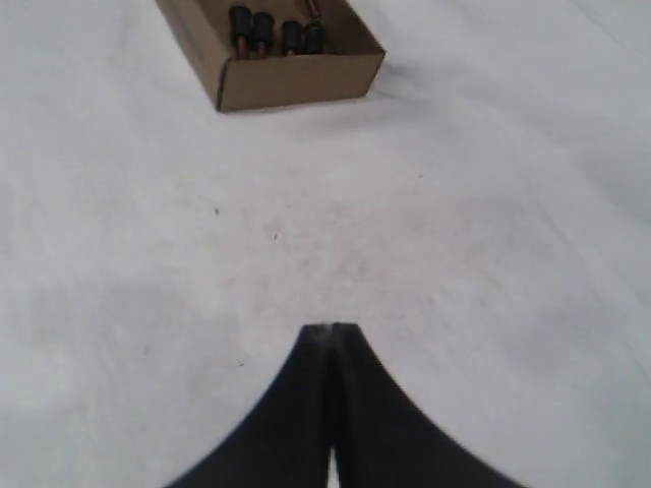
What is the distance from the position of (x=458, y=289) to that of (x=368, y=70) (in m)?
0.196

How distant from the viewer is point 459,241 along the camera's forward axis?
37.9cm

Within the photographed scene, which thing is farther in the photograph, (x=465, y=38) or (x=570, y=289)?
(x=465, y=38)

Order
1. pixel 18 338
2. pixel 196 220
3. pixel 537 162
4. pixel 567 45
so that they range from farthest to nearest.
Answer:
1. pixel 567 45
2. pixel 537 162
3. pixel 196 220
4. pixel 18 338

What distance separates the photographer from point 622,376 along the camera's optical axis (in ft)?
1.160

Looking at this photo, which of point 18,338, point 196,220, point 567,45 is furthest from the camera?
point 567,45

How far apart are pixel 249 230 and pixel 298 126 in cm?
10.9

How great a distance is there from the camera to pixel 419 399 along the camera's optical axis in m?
0.298

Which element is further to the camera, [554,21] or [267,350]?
[554,21]

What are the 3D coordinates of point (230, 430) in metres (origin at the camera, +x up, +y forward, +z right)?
(-0.106, 0.258, -0.049)

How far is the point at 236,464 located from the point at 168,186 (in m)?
0.282

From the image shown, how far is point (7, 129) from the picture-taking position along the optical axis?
312 millimetres

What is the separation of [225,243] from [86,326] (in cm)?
9.0

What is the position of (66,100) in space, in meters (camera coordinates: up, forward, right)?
(0.082, 0.338, -0.173)

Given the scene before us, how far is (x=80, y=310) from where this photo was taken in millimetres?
267

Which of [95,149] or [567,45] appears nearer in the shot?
[95,149]

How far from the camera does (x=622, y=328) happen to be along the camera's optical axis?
379 mm

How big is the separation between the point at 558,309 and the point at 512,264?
45 millimetres

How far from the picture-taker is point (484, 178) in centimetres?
43.0

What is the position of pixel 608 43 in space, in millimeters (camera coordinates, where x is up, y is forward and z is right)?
(236, 668, 372)

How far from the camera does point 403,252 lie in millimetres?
356

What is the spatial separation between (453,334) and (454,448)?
274 mm

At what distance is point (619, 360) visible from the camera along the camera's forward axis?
0.361 metres
